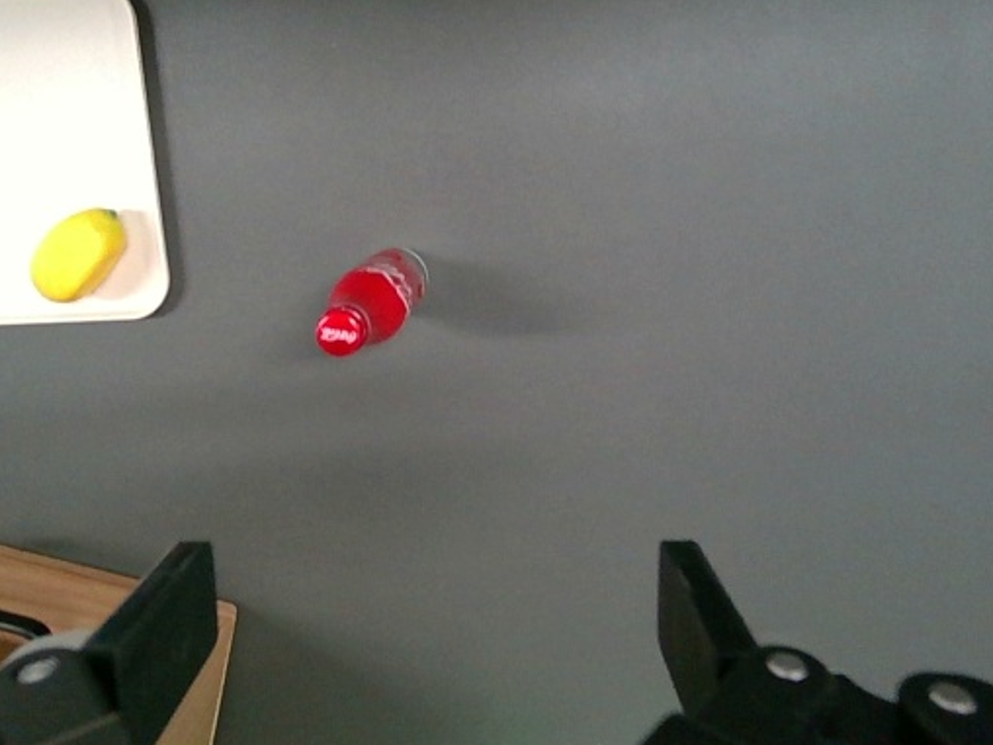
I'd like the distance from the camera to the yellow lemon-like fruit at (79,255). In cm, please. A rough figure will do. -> ~57 cm
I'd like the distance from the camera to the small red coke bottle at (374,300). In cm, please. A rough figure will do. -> ~47 cm
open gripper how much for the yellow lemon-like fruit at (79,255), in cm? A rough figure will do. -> ~5 cm
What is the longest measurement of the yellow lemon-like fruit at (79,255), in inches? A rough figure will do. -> ~3 in
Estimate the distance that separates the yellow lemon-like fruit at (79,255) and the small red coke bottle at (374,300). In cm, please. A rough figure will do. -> ~26 cm
